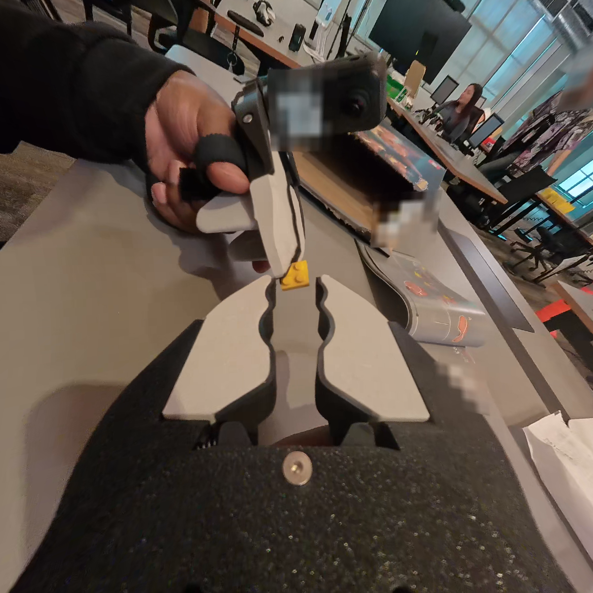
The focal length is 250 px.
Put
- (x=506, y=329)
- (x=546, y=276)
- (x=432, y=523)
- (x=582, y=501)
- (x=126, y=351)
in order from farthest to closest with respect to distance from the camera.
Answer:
1. (x=546, y=276)
2. (x=506, y=329)
3. (x=582, y=501)
4. (x=126, y=351)
5. (x=432, y=523)

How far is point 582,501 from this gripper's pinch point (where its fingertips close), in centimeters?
32.8

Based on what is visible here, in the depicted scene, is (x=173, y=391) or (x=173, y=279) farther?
(x=173, y=279)

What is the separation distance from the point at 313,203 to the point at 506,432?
357 millimetres

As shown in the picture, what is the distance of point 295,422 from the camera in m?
0.175

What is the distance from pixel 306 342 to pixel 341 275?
111 millimetres

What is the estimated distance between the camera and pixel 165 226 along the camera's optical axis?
22.3cm

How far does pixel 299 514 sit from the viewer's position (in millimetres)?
44

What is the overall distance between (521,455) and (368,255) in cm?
26.7

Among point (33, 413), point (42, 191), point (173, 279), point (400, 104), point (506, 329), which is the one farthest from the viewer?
point (400, 104)

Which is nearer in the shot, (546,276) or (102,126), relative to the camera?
(102,126)

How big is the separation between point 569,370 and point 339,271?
0.462m

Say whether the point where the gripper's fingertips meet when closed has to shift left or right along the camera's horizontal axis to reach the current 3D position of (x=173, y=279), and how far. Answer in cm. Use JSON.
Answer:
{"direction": "left", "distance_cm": 9.7}

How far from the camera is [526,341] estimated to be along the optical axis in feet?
1.364

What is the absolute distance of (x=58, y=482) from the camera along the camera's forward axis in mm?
113

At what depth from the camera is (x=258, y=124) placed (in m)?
0.140

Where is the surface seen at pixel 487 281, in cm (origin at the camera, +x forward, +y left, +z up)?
(49.0, -37.6, 2.9)

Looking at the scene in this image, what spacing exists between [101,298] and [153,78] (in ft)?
0.550

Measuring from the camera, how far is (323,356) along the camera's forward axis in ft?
0.261

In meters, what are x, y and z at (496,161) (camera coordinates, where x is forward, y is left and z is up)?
(2.693, -2.168, 1.466)

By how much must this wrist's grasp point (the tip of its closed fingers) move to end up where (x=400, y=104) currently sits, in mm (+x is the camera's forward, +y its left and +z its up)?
(2816, -1237, 2275)

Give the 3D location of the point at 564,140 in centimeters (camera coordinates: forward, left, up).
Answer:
(234.5, -252.5, 146.8)

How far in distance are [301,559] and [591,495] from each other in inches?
13.82

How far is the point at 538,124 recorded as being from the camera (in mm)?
2520

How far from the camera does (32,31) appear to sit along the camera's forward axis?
0.593 feet

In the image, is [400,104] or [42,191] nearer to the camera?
[42,191]

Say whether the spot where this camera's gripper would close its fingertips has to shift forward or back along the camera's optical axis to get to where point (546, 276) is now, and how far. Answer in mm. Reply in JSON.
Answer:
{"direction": "forward", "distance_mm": 3146}
